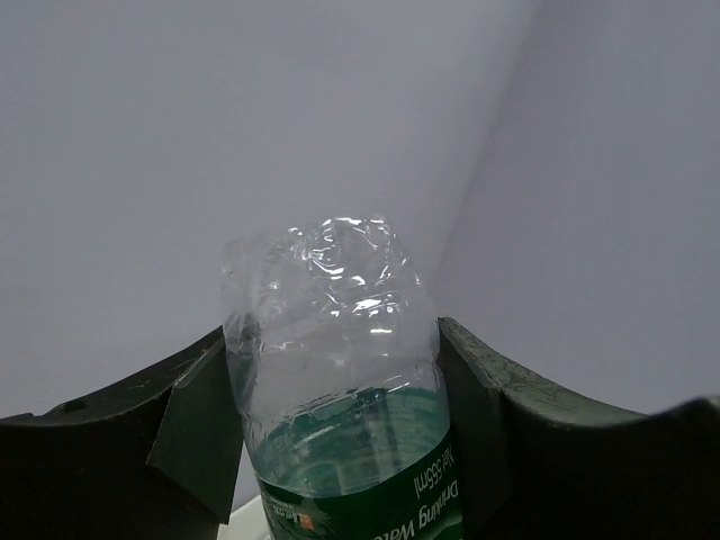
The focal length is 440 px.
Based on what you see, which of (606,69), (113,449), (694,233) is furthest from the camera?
(606,69)

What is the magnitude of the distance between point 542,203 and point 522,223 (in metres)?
0.04

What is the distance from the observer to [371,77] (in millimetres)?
402

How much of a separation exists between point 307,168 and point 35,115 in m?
0.20

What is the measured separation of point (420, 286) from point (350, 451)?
1.622 ft

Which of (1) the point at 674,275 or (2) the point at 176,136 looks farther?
(1) the point at 674,275

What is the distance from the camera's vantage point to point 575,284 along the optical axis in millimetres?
531

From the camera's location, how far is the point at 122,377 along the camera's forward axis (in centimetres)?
35.7

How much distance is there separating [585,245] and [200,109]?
0.44 metres

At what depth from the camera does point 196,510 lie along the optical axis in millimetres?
92

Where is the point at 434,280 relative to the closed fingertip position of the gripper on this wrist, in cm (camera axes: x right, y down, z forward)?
(11.3, -1.0, 51.0)

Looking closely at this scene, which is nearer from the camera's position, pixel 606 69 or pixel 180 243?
pixel 180 243

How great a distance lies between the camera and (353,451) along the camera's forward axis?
0.325 feet

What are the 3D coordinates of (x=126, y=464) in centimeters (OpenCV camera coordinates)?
(-3.6, 2.8, 6.6)

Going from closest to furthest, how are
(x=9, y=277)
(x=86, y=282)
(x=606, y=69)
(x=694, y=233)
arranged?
(x=9, y=277) < (x=86, y=282) < (x=694, y=233) < (x=606, y=69)

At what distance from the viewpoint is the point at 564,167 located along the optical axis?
1.744 feet

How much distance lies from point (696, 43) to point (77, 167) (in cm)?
56.3

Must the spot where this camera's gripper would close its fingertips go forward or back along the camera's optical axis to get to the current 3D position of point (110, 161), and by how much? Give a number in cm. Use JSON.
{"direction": "forward", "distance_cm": 12.9}

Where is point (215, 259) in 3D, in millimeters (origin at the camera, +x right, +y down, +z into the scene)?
(-124, -14, 370)

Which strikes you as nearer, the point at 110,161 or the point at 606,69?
the point at 110,161

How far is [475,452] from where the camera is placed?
0.10 metres

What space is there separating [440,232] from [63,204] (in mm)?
452

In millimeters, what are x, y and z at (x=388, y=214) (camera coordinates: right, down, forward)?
(30, -72, 511)

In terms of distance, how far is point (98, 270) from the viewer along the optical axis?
304 millimetres

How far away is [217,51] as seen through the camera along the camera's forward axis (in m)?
0.29

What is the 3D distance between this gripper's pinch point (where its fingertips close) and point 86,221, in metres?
0.23

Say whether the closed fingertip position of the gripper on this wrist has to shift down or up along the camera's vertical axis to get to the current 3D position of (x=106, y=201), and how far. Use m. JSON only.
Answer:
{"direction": "up", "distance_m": 0.065}
